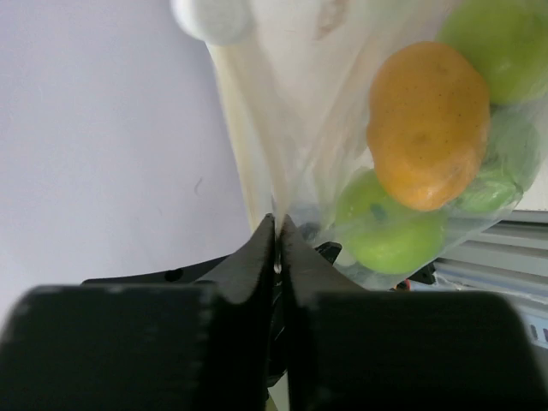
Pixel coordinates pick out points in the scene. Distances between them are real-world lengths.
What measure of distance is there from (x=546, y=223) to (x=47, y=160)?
680 mm

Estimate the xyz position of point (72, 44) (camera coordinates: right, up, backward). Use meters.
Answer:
(-0.350, 0.239, -0.587)

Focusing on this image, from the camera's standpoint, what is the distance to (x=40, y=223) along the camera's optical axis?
1.811ft

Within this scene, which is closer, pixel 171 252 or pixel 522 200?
pixel 522 200

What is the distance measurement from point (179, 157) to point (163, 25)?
0.26 m

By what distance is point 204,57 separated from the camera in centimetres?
69.8

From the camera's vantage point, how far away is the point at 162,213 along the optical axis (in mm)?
647

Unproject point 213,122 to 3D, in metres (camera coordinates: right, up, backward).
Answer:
(-0.127, 0.129, -0.703)

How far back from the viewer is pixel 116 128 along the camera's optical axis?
0.61 metres

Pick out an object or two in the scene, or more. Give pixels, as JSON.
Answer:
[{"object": "pear", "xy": [495, 43]}, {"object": "round green fruit", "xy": [390, 237]}]

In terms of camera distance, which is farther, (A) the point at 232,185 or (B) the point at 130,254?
(A) the point at 232,185

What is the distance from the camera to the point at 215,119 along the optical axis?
0.70 meters

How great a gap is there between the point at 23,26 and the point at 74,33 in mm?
71

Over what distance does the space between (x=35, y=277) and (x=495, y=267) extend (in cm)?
66.5

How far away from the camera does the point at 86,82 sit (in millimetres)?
594

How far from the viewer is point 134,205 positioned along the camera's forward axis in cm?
62.3

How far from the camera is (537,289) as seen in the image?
1.005 ft
